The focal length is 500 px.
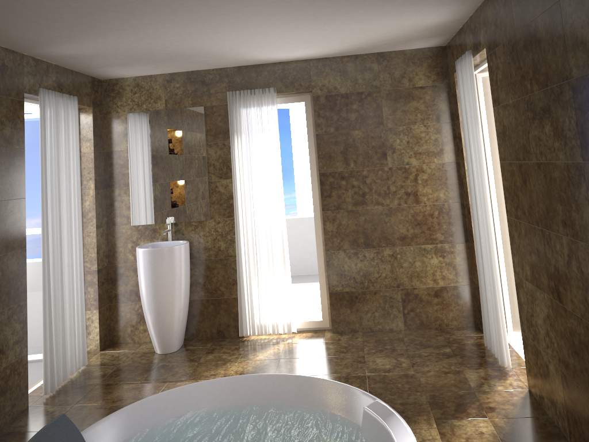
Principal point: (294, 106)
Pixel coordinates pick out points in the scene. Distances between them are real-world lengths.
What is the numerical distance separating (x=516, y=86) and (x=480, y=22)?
0.77 m

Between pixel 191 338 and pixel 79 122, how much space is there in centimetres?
225

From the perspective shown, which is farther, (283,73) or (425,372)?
(283,73)

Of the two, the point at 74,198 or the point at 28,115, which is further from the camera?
the point at 28,115

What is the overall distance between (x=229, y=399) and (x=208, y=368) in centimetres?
87

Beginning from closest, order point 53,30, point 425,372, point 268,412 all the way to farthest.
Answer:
point 268,412 < point 53,30 < point 425,372

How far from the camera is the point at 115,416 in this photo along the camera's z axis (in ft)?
9.14

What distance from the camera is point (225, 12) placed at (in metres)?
3.14

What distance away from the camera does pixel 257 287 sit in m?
4.53

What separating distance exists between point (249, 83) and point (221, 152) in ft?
2.33

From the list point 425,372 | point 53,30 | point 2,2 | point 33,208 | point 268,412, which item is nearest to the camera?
point 2,2

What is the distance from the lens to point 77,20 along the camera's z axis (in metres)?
3.07

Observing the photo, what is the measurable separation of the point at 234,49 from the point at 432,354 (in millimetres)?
2844

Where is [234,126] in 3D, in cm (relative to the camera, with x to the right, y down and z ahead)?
(-57, 19, 472)

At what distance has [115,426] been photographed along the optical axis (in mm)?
2747

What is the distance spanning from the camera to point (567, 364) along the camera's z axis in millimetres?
2483

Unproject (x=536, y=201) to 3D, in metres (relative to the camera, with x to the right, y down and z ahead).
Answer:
(1.31, 0.51, 2.70)

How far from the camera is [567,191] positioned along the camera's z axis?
2306 millimetres

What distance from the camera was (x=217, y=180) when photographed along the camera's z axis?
4.69 meters

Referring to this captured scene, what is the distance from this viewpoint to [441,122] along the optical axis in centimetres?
453

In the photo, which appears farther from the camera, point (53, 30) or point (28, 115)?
point (28, 115)

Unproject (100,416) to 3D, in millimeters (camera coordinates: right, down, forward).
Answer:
(-1150, 1838, 2946)

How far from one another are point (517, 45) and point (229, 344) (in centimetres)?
342
